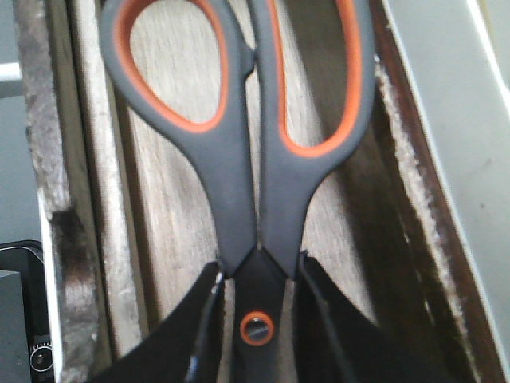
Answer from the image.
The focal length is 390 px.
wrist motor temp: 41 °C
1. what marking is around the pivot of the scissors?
An orange ring
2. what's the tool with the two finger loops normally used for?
It's used for cutting things like paper or tape.
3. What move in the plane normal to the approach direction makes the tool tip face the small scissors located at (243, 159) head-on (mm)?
4 to the left, 42 up
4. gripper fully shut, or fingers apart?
Fingers apart, not fully shut
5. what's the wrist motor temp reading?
The wrist motor is at 41 °C.
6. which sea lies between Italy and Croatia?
The Adriatic Sea
